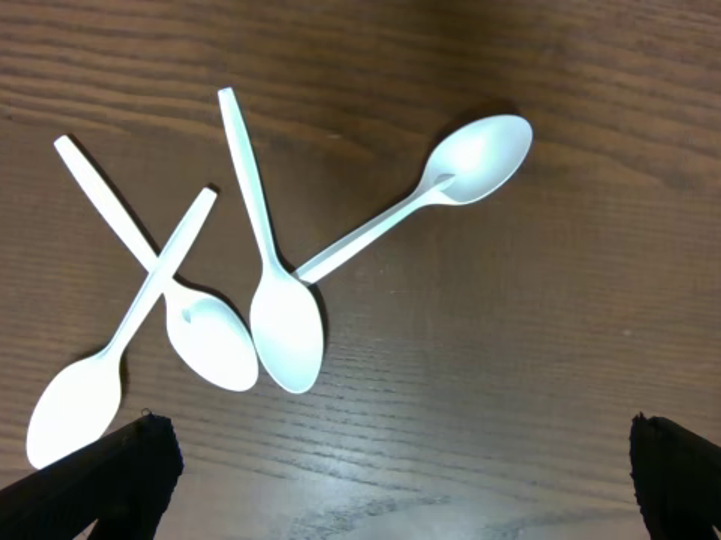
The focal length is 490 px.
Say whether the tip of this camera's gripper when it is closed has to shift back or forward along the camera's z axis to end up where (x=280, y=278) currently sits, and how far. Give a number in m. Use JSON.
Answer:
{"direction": "forward", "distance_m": 0.170}

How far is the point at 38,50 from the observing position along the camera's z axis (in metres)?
0.279

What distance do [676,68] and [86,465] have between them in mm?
315

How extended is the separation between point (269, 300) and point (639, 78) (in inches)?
9.32

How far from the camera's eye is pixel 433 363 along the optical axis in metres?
0.265

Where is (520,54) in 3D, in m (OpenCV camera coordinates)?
(0.088, -0.119, 0.262)

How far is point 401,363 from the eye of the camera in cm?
26.6

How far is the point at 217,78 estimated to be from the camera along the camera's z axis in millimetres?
272

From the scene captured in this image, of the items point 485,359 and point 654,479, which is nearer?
point 654,479

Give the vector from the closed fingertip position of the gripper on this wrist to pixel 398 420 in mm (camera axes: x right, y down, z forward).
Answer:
(15, 49, 171)

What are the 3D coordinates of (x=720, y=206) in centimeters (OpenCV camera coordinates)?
(20.0, -3.6, 25.5)

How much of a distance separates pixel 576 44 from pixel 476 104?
65mm

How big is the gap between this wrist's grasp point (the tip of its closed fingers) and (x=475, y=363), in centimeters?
17.9

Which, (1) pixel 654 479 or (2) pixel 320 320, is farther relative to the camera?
(2) pixel 320 320

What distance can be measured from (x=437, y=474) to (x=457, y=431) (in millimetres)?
26

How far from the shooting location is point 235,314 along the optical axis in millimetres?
271

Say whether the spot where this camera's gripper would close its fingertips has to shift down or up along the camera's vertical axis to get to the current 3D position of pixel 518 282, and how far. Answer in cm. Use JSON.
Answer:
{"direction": "up", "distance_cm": 2.7}

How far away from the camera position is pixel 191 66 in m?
0.273

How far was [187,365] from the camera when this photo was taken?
0.897 ft

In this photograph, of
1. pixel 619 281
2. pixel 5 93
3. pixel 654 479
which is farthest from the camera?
pixel 5 93

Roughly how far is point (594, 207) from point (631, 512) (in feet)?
0.561

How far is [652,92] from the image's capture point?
257 millimetres

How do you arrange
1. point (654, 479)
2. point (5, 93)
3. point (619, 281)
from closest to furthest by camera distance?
1. point (654, 479)
2. point (619, 281)
3. point (5, 93)

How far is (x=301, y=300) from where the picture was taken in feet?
0.864

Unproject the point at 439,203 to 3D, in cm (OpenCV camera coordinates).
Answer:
(4.3, -3.6, 26.4)

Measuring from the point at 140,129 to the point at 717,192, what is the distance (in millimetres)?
320

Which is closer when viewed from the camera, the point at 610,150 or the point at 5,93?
the point at 610,150
